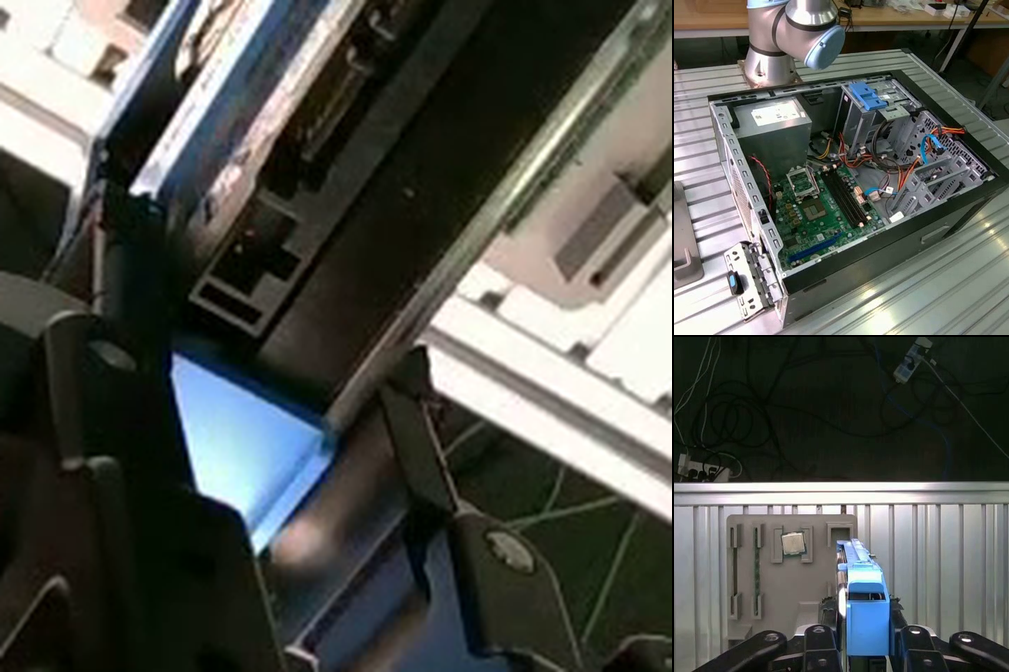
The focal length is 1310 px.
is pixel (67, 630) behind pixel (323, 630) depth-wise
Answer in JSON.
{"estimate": false}
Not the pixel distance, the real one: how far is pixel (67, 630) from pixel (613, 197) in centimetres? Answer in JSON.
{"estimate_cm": 38.7}
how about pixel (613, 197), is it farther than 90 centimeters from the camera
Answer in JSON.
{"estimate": false}
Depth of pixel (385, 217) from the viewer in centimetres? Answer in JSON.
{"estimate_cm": 13.4}
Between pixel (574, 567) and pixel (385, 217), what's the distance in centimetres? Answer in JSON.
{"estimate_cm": 149.7}
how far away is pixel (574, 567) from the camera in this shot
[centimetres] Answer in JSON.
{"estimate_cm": 157.9}
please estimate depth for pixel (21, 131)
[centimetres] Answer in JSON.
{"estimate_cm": 44.2}
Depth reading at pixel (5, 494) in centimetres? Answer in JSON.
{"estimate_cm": 11.1}
